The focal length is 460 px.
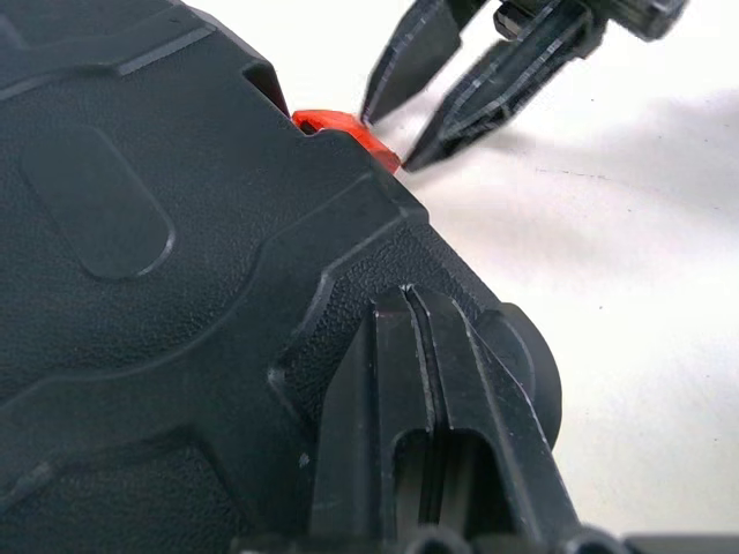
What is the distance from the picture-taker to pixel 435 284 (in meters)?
0.114

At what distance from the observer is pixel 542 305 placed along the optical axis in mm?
161

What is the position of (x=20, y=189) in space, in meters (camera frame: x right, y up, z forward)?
(-0.085, 0.022, 0.107)

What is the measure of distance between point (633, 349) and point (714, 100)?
0.146 metres

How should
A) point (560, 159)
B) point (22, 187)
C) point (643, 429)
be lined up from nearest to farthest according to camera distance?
point (22, 187)
point (643, 429)
point (560, 159)

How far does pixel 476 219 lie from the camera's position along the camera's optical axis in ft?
0.584

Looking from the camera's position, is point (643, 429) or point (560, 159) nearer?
point (643, 429)

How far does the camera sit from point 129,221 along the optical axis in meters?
0.106

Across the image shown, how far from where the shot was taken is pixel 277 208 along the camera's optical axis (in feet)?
0.368

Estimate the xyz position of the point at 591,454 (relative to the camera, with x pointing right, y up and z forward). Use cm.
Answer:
(6.7, -5.3, 13.5)

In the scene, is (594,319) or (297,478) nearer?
(297,478)

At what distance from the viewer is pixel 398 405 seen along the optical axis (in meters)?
0.061

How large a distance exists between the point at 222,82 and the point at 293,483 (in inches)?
4.28

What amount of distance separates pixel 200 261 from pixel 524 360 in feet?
0.262

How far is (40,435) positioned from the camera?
0.080m

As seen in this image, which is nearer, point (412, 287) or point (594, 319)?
point (412, 287)

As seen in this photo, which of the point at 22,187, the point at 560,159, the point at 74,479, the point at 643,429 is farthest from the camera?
the point at 560,159

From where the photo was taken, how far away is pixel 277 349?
9.4cm

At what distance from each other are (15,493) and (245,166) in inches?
3.24

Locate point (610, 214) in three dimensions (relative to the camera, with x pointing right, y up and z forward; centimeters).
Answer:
(9.7, 2.7, 18.2)

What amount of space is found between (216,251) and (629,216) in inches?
6.36

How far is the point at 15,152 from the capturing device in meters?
0.112
